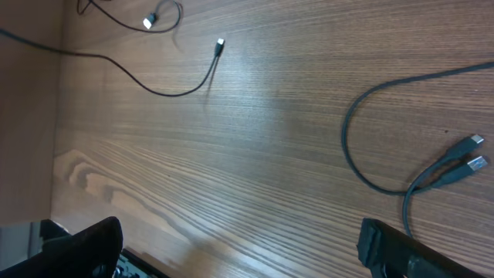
If you want to line up with the small plug near (468,167), is it a left or a right move? right
how far forward must the claw go to be level with the small plug near (468,167)
Answer in metres. Round it. about 0.14 metres
